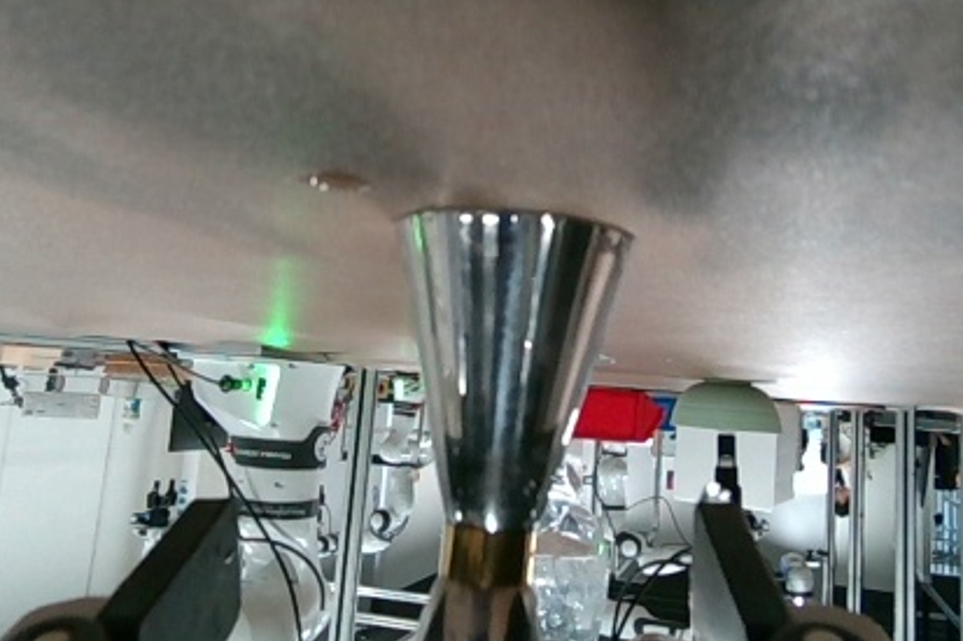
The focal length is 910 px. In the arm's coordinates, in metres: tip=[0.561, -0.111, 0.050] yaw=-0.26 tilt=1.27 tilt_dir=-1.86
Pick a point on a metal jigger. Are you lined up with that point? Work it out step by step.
Metal jigger: pixel (500, 355)
Going straight down, the gripper lands at: (481, 278)
Offset right in the image ≈ 0.006 m
Offset up in the image ≈ 0.029 m (measured in the arm's xy plane; from this camera angle, the point appears below the landing spot)
Image right, in the arm's axes = (cos(yaw), sin(yaw)) = (cos(-0.26), sin(-0.26)) = (0.966, -0.257)
Image up, in the arm's axes = (-sin(yaw), cos(yaw)) = (0.257, 0.966)
Move = offset right * image right + offset up * image up = 0.006 * (0.966, -0.257) + 0.029 * (0.257, 0.966) = (0.013, 0.026) m
Target = tip + move = (0.561, -0.111) + (0.013, 0.026) = (0.574, -0.085) m
Length of the move = sqrt(0.013^2 + 0.026^2) = 0.029 m
Lined up (within 0.02 m)? 0.029 >= 0.02, so no
